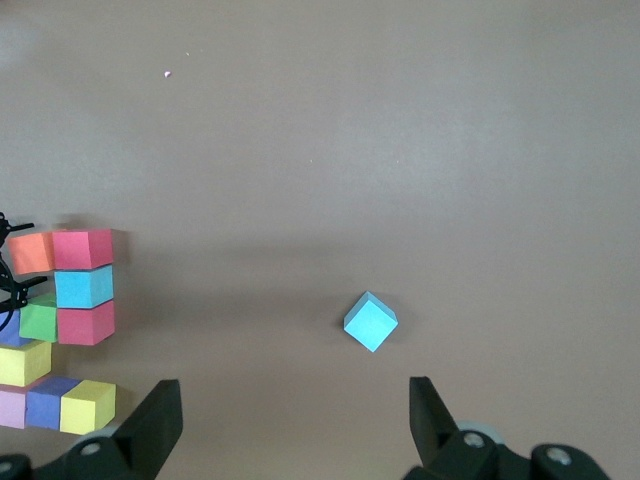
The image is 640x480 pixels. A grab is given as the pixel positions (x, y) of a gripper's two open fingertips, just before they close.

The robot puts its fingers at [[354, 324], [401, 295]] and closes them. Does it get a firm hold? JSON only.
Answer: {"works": false, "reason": "finger_hits_object"}

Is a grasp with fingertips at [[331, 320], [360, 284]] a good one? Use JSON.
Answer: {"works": false, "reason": "misses"}

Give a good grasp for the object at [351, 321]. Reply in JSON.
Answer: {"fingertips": [[353, 339], [384, 296]]}

